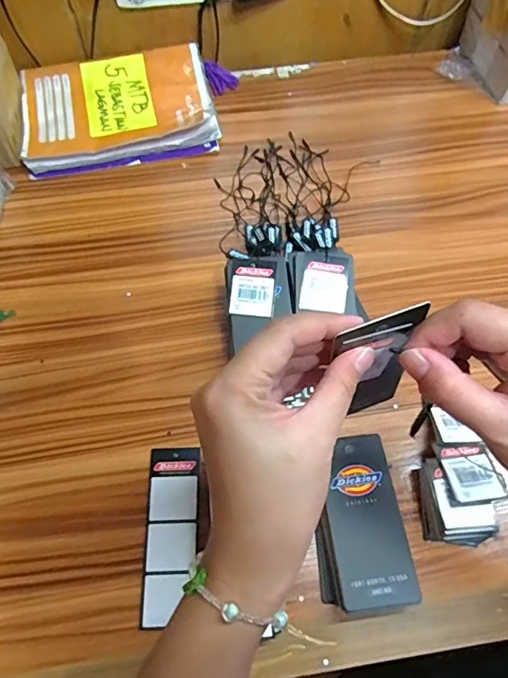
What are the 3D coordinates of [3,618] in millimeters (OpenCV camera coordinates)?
(-168, 187, 328)

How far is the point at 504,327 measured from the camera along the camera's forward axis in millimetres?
205

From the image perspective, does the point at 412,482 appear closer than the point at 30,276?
Yes

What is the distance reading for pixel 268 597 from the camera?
20.4 cm

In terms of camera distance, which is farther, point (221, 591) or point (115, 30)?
point (115, 30)

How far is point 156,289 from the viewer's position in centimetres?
44.9

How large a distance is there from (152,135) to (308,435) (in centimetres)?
41.4

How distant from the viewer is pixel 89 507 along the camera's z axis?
0.361m

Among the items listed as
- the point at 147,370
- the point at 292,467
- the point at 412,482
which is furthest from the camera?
the point at 147,370

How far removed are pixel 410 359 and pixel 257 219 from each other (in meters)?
0.298

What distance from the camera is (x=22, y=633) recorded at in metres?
0.324

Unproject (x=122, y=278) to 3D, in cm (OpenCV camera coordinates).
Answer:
(-12.2, -5.6, 45.4)

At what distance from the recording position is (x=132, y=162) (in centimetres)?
51.9

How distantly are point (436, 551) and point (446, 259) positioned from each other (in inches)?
10.21

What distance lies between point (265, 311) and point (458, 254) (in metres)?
0.206

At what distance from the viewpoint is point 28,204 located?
0.495m

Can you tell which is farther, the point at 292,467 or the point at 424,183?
the point at 424,183

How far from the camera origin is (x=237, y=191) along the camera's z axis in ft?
1.654

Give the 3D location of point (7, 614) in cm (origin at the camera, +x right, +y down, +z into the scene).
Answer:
(-16.6, 18.5, 33.0)

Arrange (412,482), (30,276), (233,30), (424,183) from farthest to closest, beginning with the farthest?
1. (233,30)
2. (424,183)
3. (30,276)
4. (412,482)

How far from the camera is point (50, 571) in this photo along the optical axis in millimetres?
340

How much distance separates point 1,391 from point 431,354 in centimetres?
34.1

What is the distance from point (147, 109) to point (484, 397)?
48.1 centimetres
